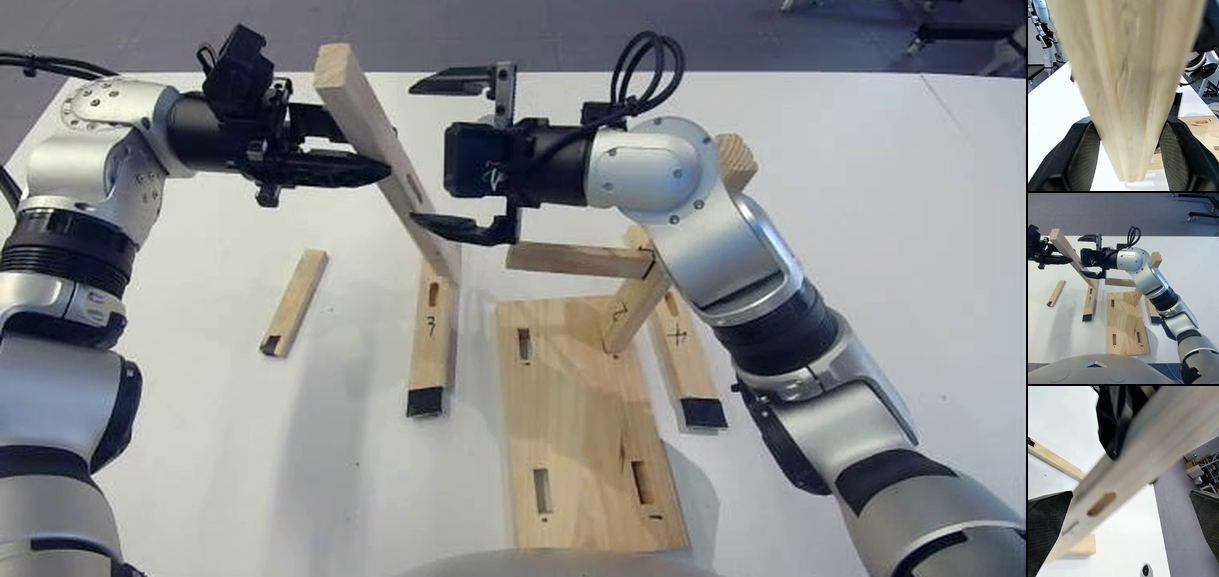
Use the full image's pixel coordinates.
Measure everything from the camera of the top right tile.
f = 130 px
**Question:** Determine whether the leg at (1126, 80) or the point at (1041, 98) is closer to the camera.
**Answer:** The leg at (1126, 80)

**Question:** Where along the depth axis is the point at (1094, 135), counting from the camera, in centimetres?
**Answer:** 7.8 centimetres

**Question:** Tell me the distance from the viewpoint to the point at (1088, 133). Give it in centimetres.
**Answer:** 7.1 centimetres

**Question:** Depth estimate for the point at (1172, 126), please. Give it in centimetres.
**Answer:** 7.0 centimetres

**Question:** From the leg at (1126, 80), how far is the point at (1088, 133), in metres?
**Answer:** 0.039 metres

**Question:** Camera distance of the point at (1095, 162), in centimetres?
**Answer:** 7.9 centimetres

